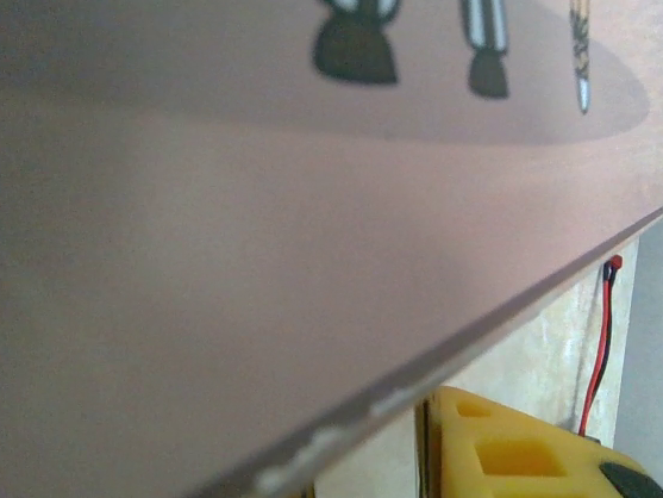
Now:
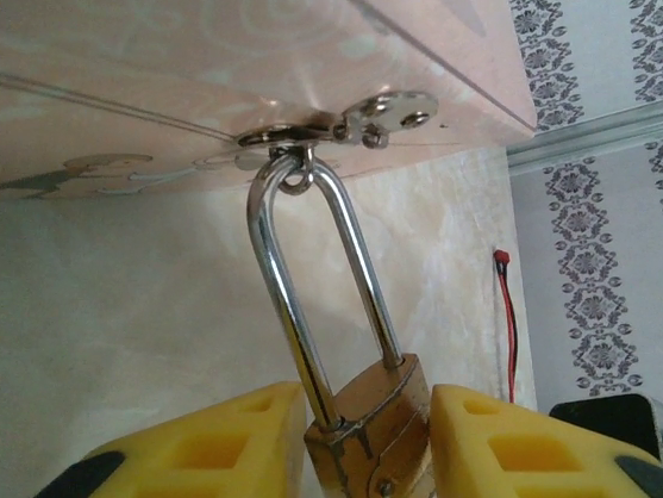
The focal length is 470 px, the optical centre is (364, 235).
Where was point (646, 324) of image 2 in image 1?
out of view
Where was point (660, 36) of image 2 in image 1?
out of view
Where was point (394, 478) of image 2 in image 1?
moved
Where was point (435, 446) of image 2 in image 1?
on the gripper
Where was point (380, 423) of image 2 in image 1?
moved
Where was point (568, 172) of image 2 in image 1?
out of view
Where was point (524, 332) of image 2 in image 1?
[620, 347]
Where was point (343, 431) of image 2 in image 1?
moved
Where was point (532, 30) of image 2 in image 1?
out of view
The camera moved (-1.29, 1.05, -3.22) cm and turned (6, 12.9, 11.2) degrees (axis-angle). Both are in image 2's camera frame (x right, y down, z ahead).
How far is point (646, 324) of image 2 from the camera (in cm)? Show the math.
Same point in image 1: out of view, so can't triangulate
Depth: about 55.0 cm
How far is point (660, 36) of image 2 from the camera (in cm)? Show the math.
Same point in image 1: out of view, so can't triangulate
Depth: about 51.8 cm
